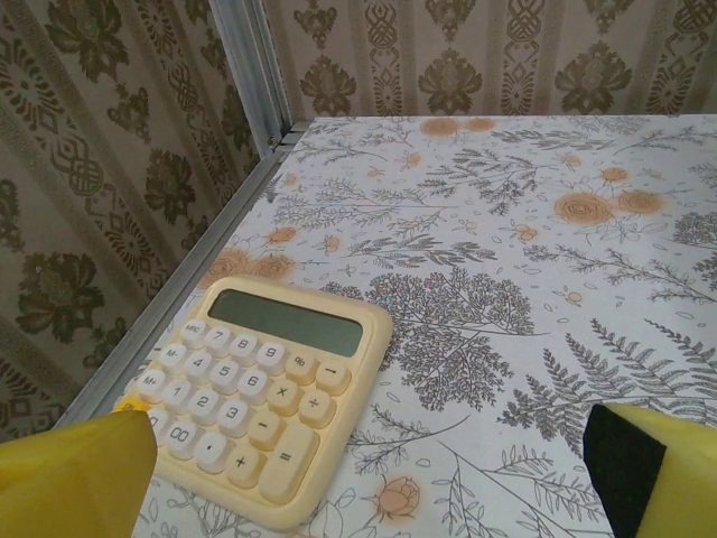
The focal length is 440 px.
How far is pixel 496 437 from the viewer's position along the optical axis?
0.22 m

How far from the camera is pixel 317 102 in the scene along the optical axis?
529 millimetres

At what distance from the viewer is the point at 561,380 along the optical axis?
0.23 metres

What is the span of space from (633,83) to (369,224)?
30.8 cm

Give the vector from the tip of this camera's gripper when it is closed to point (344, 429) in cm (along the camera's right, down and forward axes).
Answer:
(-1.1, 4.5, 12.3)

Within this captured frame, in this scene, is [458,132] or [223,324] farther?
[458,132]

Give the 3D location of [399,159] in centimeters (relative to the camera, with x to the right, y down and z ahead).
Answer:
(3.5, -10.5, 41.8)

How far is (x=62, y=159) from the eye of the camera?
0.999 ft

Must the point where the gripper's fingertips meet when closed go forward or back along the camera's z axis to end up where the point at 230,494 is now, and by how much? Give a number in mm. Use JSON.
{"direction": "forward", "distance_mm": 103}

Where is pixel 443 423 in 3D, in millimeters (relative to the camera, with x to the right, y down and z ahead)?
(42, 80, 226)

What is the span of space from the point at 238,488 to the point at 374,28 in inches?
17.37

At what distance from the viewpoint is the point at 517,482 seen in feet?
0.66

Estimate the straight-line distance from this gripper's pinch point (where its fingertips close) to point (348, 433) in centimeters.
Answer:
13.4

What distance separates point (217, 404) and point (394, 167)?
269 millimetres

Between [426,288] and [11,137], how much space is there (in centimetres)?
28.2

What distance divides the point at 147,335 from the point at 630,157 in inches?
16.82

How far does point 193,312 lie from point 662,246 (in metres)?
0.32

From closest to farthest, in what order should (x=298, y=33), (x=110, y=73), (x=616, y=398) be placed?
(x=616, y=398) → (x=110, y=73) → (x=298, y=33)

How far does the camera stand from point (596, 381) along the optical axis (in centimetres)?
23.0

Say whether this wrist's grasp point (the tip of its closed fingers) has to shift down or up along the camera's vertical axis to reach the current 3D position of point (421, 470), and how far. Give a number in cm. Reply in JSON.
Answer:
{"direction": "down", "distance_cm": 6.3}

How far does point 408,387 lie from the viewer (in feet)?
0.80

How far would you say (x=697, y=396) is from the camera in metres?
0.22

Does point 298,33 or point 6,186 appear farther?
point 298,33

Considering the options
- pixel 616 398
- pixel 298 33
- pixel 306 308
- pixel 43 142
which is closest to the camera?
pixel 616 398

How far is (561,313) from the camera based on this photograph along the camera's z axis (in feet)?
0.87

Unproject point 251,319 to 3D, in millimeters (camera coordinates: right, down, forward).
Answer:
(-68, 31, 268)

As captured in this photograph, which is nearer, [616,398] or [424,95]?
[616,398]
